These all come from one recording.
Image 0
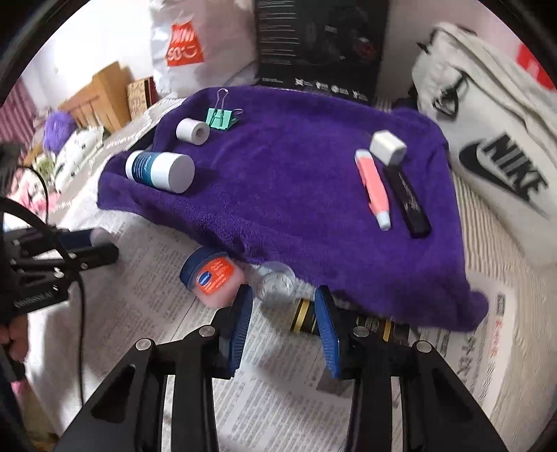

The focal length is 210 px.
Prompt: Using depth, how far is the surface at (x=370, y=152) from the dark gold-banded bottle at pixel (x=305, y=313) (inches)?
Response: 7.1

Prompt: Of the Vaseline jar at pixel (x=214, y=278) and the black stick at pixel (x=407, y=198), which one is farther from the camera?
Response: black stick

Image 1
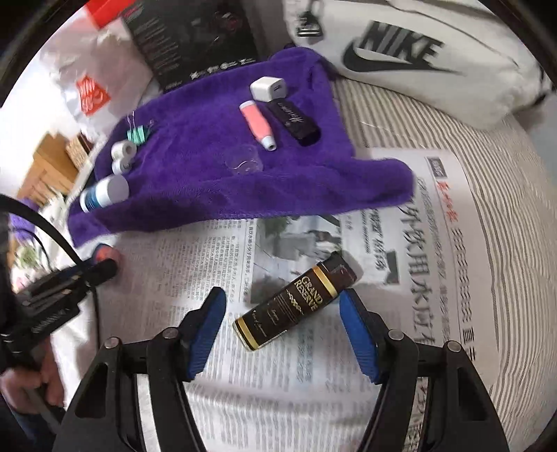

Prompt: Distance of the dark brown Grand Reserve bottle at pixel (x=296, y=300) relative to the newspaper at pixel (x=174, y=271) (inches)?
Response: 4.0

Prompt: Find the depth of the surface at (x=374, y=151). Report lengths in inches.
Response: 6.3

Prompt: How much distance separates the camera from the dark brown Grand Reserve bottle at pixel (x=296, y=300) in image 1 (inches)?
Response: 4.6

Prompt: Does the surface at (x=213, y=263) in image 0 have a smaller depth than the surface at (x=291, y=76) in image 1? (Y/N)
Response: Y

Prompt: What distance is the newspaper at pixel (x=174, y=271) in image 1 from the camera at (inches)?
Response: 6.1

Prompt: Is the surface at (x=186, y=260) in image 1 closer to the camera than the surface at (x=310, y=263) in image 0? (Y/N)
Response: N

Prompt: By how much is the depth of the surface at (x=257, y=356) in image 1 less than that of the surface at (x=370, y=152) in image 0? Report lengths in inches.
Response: 3.5

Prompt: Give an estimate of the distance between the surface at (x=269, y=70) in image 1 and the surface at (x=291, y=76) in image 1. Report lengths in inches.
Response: 1.2

